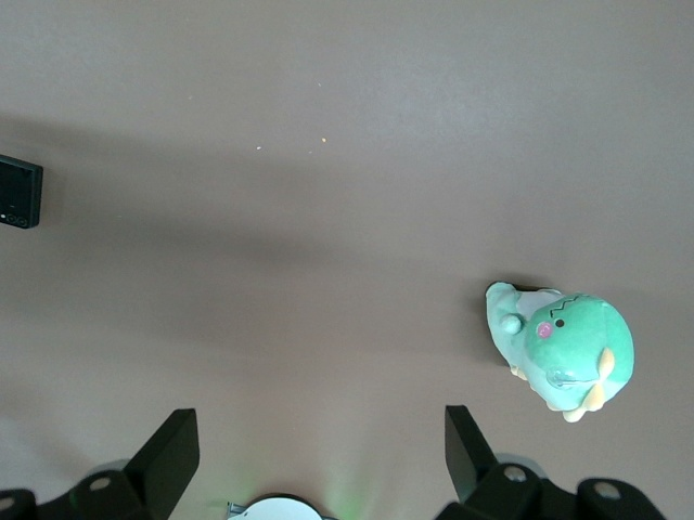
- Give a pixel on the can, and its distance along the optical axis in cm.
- I'd need a view that shows the can, and this one doesn't.
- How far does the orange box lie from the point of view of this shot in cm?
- I don't see any orange box in this image.
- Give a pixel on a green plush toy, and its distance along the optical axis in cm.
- x=564, y=351, 41.1 cm
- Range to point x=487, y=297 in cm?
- About 55.7 cm
